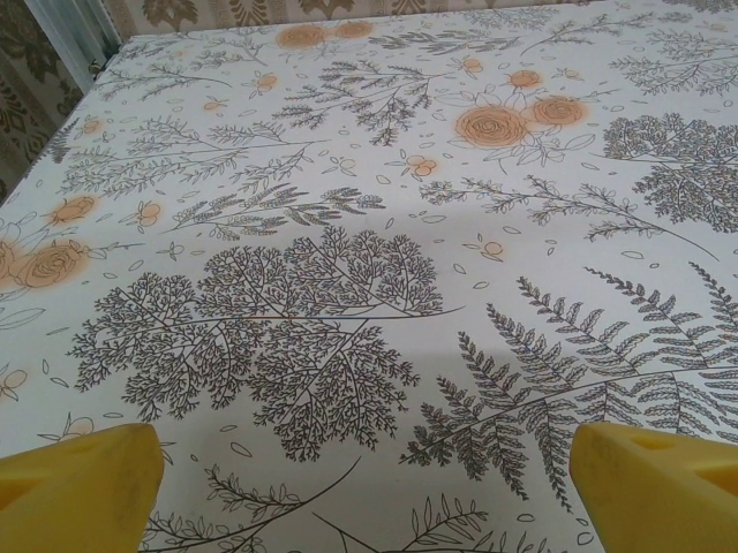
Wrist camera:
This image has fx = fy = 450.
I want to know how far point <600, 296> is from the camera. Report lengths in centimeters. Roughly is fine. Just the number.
18
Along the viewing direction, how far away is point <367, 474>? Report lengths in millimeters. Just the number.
148
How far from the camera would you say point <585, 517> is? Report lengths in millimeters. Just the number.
135
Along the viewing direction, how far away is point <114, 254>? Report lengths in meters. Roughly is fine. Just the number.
0.22
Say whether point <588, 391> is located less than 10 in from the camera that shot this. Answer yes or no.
yes
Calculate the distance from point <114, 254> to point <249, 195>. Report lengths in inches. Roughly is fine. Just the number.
3
